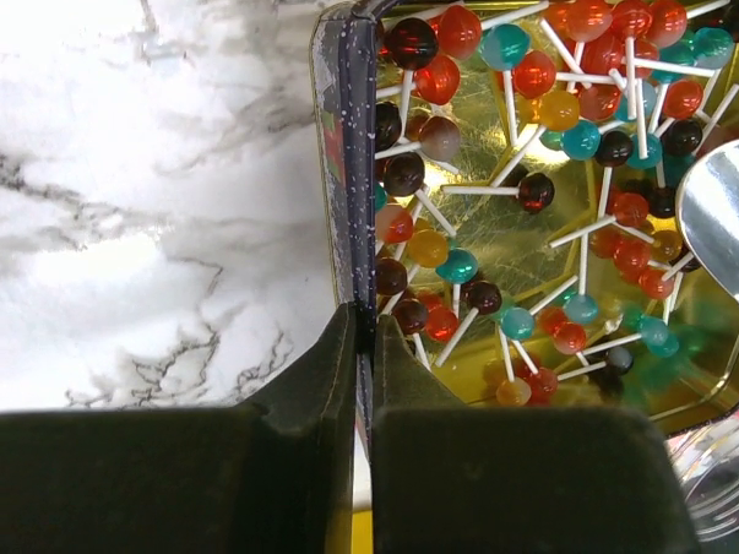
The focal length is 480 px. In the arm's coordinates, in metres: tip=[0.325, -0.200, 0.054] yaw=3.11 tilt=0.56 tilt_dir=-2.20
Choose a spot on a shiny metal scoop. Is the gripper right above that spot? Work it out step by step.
Shiny metal scoop: at (731, 193)
Where the gripper would land: (347, 279)
Gap right in the image ≈ 0.131 m
Gap up in the image ≈ 0.032 m
Image right, in the arm's axes = (cos(yaw), sin(yaw)) = (cos(3.11), sin(3.11)) = (-1.000, 0.032)
Image up, in the arm's axes = (-sin(yaw), cos(yaw)) = (-0.032, -1.000)
Move = gap right * image right + gap up * image up = 0.131 * (-1.000, 0.032) + 0.032 * (-0.032, -1.000) = (-0.132, -0.028) m
Target = tip + move = (0.325, -0.200) + (-0.132, -0.028) = (0.193, -0.228) m
Length of the move = sqrt((-0.132)^2 + (-0.028)^2) = 0.135 m
Lined up (within 0.02 m)? 0.135 >= 0.02, so no
